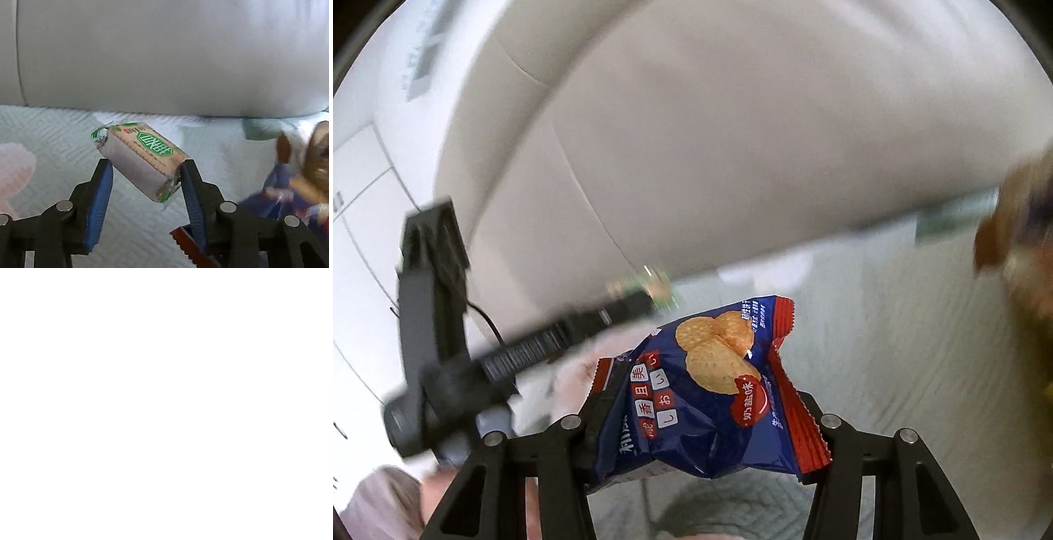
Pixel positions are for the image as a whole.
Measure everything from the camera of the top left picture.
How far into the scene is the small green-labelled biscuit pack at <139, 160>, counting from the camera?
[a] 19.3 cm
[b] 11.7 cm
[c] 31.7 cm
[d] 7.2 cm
b
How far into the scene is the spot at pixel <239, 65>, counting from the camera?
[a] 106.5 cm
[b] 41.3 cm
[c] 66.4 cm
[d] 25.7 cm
d
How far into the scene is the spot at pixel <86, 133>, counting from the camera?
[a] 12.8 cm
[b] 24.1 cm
b
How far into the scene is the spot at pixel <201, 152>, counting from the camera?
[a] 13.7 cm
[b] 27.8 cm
b
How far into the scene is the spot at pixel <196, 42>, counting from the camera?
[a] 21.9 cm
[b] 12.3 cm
a
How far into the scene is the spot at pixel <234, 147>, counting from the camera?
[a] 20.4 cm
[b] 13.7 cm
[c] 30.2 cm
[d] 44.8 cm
c
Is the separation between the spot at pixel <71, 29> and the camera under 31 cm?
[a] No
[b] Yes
b
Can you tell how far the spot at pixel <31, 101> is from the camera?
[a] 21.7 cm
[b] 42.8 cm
a
